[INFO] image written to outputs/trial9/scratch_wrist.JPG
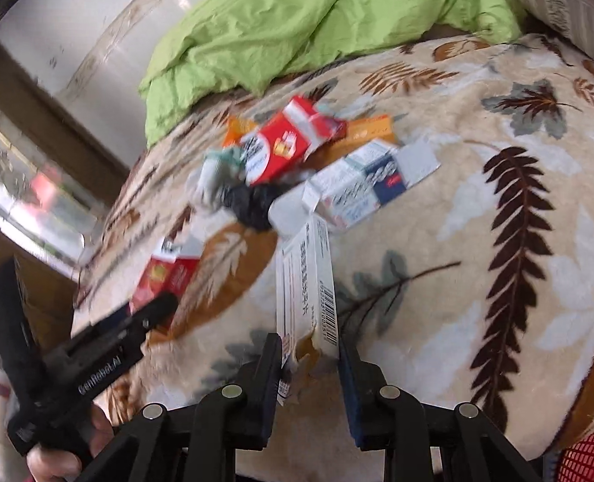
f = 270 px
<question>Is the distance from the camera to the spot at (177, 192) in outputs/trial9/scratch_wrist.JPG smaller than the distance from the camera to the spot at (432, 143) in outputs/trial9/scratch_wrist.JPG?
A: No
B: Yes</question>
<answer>A: No</answer>
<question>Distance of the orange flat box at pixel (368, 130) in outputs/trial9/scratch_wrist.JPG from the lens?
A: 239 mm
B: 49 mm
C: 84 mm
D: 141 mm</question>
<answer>A: 239 mm</answer>
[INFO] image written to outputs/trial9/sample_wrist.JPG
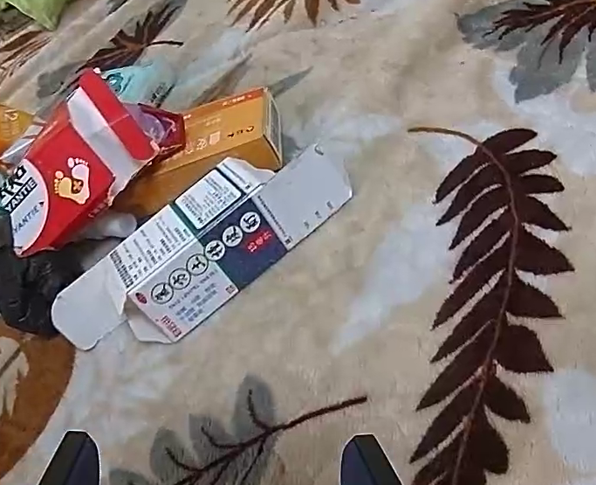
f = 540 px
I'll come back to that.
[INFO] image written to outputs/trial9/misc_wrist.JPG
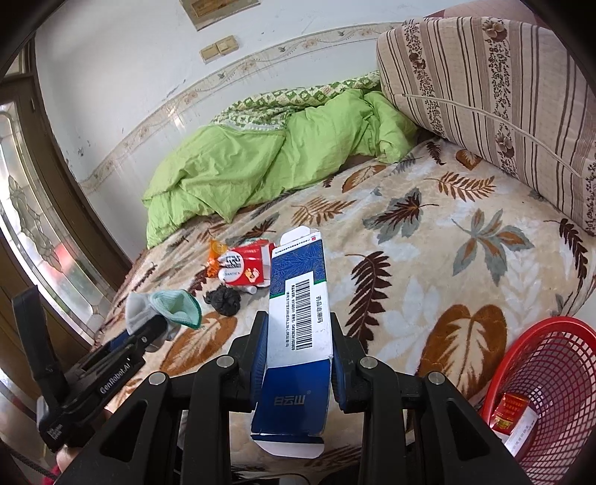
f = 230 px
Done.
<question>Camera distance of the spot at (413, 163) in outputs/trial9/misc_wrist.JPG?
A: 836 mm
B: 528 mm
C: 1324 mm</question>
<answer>B: 528 mm</answer>
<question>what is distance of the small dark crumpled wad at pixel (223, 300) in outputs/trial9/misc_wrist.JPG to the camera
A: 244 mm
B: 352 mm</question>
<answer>B: 352 mm</answer>
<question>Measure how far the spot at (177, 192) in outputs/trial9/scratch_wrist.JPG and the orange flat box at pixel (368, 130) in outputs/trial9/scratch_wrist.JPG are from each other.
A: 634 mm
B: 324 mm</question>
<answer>B: 324 mm</answer>
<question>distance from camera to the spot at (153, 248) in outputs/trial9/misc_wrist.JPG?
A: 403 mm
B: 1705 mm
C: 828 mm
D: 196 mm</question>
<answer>C: 828 mm</answer>
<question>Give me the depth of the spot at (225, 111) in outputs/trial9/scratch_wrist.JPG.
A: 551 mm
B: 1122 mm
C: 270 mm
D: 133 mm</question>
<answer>A: 551 mm</answer>
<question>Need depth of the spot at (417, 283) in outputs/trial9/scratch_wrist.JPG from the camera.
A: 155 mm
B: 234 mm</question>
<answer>A: 155 mm</answer>
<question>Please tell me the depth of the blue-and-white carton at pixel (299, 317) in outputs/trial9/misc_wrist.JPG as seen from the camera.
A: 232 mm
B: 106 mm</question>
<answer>B: 106 mm</answer>
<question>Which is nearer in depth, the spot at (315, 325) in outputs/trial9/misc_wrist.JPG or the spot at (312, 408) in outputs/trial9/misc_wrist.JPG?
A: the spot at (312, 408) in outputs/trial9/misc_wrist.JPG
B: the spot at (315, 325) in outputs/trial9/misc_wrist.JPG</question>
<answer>A: the spot at (312, 408) in outputs/trial9/misc_wrist.JPG</answer>
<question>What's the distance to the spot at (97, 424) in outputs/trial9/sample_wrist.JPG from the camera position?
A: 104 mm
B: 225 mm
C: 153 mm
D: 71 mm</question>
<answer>B: 225 mm</answer>
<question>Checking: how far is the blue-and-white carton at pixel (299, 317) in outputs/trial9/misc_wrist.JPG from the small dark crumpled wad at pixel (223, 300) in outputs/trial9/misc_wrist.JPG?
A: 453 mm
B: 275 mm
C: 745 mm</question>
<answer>B: 275 mm</answer>
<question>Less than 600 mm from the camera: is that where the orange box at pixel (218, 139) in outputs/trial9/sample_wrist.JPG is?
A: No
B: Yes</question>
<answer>B: Yes</answer>
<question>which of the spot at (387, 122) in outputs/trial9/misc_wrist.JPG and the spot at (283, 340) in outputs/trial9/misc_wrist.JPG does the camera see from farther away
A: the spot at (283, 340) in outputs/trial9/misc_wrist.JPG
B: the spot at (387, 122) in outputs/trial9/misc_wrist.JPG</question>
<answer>B: the spot at (387, 122) in outputs/trial9/misc_wrist.JPG</answer>
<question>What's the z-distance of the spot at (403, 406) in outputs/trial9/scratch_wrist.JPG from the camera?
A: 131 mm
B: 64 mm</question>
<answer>B: 64 mm</answer>
